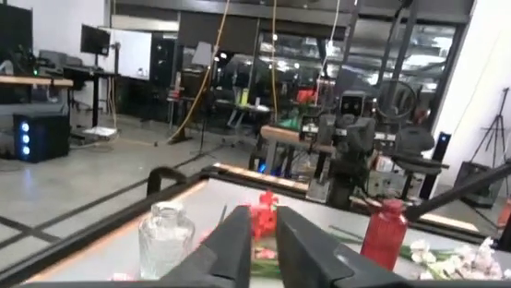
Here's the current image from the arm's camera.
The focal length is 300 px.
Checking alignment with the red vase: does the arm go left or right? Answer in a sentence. In this image, the red vase sits on the gripper's right.
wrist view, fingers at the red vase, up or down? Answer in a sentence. To point straight at the red vase, the robot's hand shifts in its camera picture down.
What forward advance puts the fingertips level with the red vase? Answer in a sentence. The gripper's remaining advance to be level with the red vase is 0.284 m.
